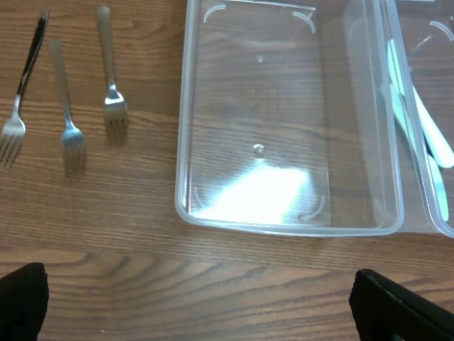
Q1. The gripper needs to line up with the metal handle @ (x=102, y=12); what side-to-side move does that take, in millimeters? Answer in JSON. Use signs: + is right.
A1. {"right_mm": -124}

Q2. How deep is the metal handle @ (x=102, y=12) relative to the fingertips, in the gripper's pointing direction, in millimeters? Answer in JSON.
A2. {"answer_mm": 366}

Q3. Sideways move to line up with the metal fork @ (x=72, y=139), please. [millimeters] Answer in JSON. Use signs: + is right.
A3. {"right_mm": -141}

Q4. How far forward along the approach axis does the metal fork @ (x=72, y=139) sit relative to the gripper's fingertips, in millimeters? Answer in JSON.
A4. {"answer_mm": 250}

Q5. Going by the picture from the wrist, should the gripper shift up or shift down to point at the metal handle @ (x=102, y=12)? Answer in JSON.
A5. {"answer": "up"}

